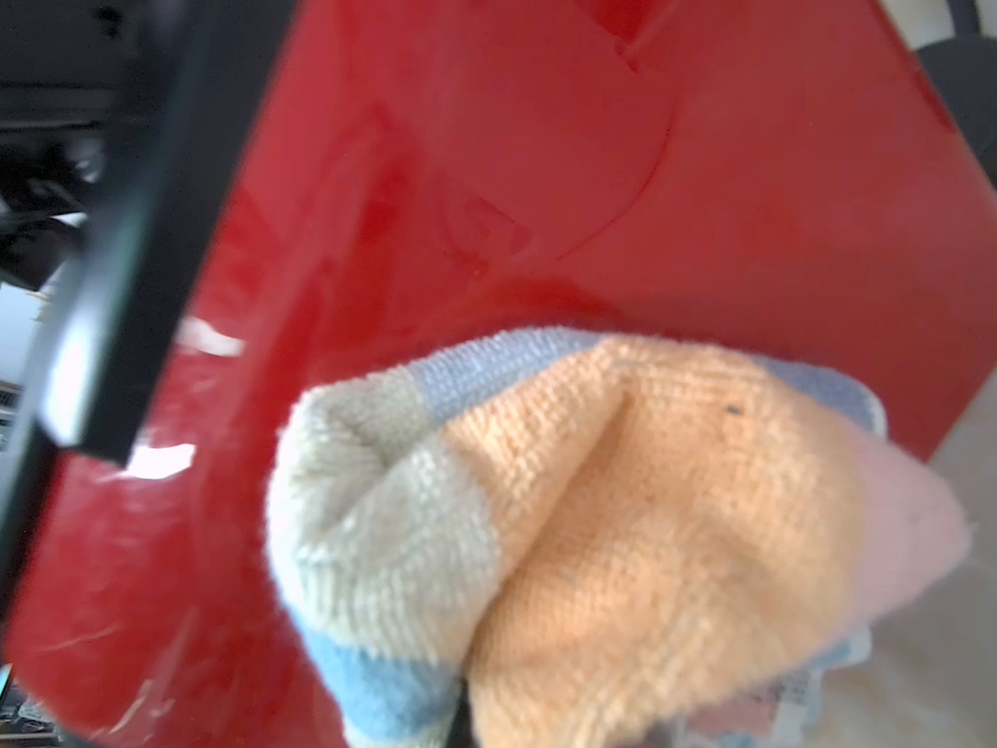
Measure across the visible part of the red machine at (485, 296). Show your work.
Physical size ≈ 18.1 cm
Opposite edges: (32, 532), (920, 70)
Size in pixels = √((920 - 32)² + (532 - 70)²) = 1001 px
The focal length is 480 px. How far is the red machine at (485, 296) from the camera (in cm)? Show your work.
Depth = focal length × physical size / size in pixels = 480 × 18.1 / 1001 = 8.7 cm
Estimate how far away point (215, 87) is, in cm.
6.7
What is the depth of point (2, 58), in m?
0.079
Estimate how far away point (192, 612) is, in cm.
9.0
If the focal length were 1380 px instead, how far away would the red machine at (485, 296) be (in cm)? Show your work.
Depth = focal length × physical size / size in pixels = 1380 × 18.1 / 1001 = 25.0 cm
